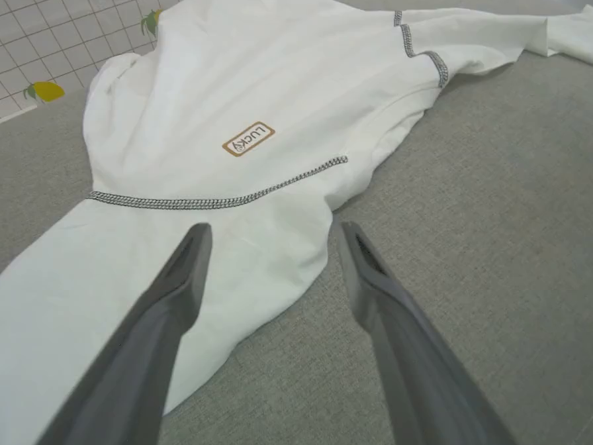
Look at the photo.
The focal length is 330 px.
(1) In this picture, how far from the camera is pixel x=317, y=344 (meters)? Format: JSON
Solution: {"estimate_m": 0.174}
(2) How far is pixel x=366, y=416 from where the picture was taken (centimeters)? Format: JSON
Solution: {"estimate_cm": 16.0}
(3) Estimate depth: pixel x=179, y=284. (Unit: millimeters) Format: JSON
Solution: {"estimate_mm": 81}
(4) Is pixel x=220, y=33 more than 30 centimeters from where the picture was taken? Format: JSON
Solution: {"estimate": true}
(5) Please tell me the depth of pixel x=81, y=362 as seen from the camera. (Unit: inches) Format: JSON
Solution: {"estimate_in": 6.2}
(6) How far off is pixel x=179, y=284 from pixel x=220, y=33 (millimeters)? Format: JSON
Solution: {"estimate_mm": 375}
